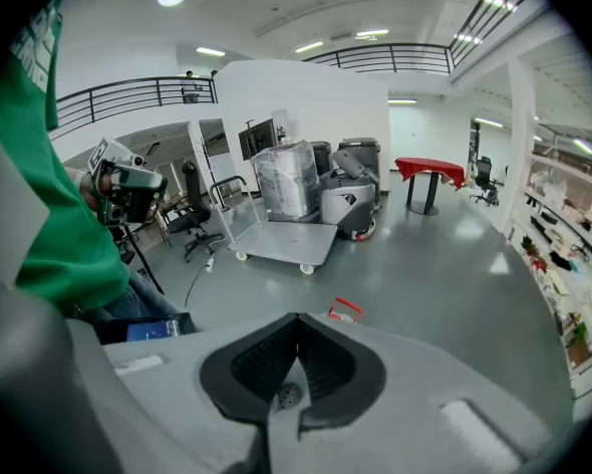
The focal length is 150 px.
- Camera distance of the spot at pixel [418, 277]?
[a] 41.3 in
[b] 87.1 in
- a
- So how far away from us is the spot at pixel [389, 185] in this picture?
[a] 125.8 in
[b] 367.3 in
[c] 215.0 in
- a
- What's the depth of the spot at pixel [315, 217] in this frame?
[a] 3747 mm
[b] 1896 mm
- b
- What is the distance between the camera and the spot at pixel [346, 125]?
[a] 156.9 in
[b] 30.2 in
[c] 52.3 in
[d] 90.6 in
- d
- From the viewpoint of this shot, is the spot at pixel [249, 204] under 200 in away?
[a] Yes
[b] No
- a
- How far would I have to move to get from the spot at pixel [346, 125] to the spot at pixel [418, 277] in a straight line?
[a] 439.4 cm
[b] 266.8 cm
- b
